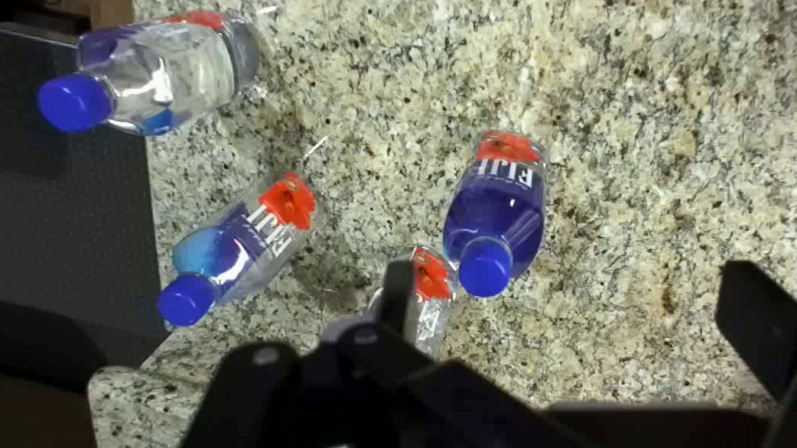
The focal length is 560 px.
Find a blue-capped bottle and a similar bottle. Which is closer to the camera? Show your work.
Blue-capped bottle: pixel (496, 215), depth ≈ 34.3 cm
Similar bottle: pixel (234, 254), depth ≈ 40.8 cm
Comparison: 34.3 < 40.8
Closer: blue-capped bottle
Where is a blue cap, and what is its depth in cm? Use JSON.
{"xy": [74, 99], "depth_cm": 31.1}
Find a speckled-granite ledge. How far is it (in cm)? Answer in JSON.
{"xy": [720, 80], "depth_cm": 42.6}
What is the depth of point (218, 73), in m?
0.406
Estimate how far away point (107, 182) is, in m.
1.594
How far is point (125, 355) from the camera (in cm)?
191.2
